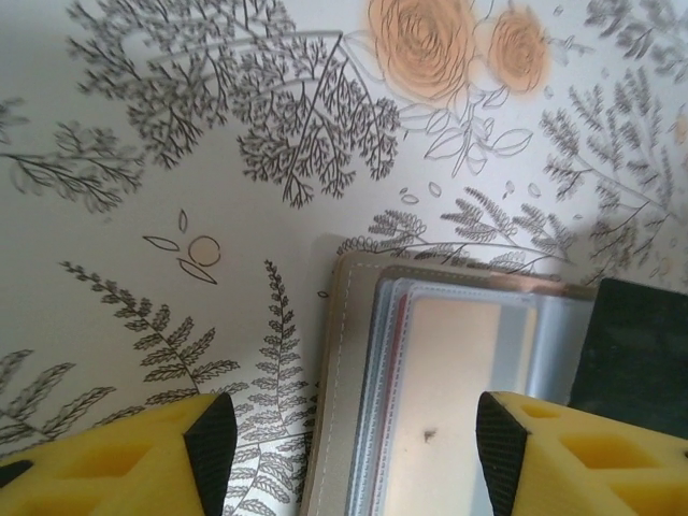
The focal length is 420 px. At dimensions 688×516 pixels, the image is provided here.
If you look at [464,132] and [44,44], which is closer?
[44,44]

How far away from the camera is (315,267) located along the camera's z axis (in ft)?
0.374

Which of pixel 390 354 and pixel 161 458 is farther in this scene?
pixel 390 354

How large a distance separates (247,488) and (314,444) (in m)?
0.020

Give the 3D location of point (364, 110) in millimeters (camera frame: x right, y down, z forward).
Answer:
(5, -42, 117)

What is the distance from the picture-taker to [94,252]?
0.290 feet

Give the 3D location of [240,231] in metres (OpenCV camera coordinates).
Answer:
(-0.026, -0.007, 0.103)

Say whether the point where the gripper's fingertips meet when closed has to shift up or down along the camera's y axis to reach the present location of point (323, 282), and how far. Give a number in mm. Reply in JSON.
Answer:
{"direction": "up", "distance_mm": 28}

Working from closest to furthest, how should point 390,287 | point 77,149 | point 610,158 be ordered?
point 77,149 → point 390,287 → point 610,158

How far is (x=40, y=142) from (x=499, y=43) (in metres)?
0.136

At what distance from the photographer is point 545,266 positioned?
0.162 metres

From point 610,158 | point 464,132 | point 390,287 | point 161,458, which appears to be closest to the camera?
point 161,458

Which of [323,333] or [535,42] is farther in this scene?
[535,42]

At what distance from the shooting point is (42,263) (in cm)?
8.4

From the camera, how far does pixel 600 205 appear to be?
0.578 feet

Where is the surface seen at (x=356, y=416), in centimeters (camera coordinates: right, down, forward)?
(0.2, 4.4, 11.6)

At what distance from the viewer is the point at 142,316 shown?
94mm

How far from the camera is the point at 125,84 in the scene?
0.290 feet

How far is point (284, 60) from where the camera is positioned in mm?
105

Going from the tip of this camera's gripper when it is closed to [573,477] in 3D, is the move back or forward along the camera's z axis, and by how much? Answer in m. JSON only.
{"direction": "back", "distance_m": 0.037}

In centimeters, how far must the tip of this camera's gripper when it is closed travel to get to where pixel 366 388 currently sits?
2.3

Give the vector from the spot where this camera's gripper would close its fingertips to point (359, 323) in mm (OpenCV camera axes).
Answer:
(1, -17, 22)

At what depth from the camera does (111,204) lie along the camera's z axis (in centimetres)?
8.9

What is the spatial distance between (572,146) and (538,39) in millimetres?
43

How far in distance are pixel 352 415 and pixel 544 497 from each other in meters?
0.061

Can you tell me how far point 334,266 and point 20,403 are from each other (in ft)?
0.249
